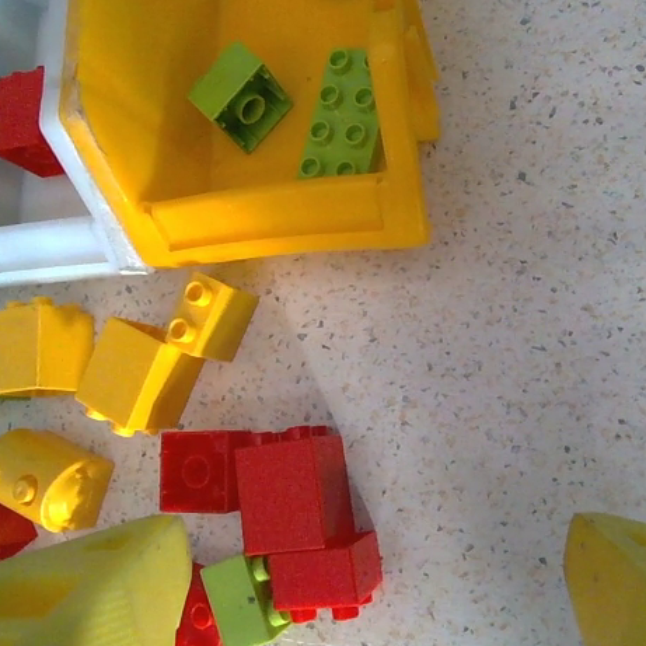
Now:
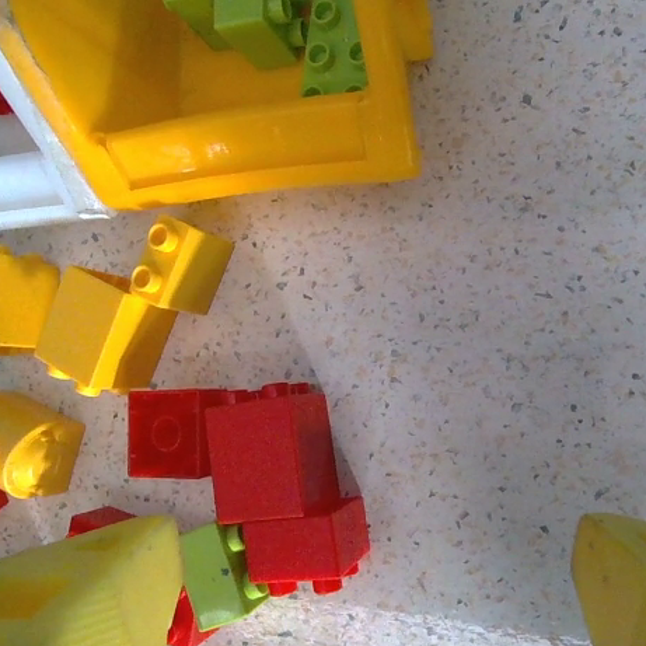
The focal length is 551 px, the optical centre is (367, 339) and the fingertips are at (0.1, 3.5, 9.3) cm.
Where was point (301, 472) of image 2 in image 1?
[321, 507]
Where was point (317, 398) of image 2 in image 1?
[334, 440]
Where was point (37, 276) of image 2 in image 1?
[75, 325]
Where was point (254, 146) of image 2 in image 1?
[283, 216]
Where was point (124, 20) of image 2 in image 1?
[167, 104]
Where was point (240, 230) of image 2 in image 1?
[264, 285]
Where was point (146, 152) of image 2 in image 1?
[187, 219]
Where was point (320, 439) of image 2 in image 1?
[337, 477]
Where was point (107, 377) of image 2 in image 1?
[142, 419]
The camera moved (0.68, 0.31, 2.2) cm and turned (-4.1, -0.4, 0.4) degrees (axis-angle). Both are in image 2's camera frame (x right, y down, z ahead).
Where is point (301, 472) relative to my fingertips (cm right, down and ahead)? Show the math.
Match in image 1: (321, 507)
Lens distortion: small
Corrected for the turn = (321, 507) rotated by (4.1, 0.4, -0.4) degrees = (327, 465)
Parallax in x = 327 - 301 = 26 px
Pixels from centre = 327 - 367 = -40 px
Depth = (focal length * move right - pixels from centre * move ahead) / parallax = (551 * 0.68 - (-40) * 2.2) / 26 = (374.68 - (-88)) / 26 = 462.68 / 26 = 17.8 cm
Right of the camera = (x - centre x) * depth / focal length = (301 - 367) * 17.8 / 551 = -2.1 cm
Down from the camera = (y - centre y) * depth / focal length = (472 - 339) * 17.8 / 551 = 4.3 cm
From the fingertips = (right, down, depth) - fingertips = (-2.1, 4.3, 17.8) - (0.1, 3.5, 9.3) = (-2.2, 0.8, 8.5) cm
Between the fingers? no
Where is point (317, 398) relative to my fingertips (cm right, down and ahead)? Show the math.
Match in image 1: (334, 440)
Lens distortion: small
Corrected for the turn = (334, 440) rotated by (4.1, 0.4, -0.4) degrees = (339, 400)
Parallax in x = 339 - 317 = 22 px
Pixels from centre = 339 - 367 = -28 px
Depth = (focal length * move right - pixels from centre * move ahead) / parallax = (551 * 0.68 - (-28) * 2.2) / 22 = (374.68 - (-61.6)) / 22 = 436.28 / 22 = 19.8 cm
Right of the camera = (x - centre x) * depth / focal length = (317 - 367) * 19.8 / 551 = -1.8 cm
Down from the camera = (y - centre y) * depth / focal length = (398 - 339) * 19.8 / 551 = 2.1 cm
From the fingertips = (right, down, depth) - fingertips = (-1.8, 2.1, 19.8) - (0.1, 3.5, 9.3) = (-1.9, -1.4, 10.5) cm
Between the fingers? no
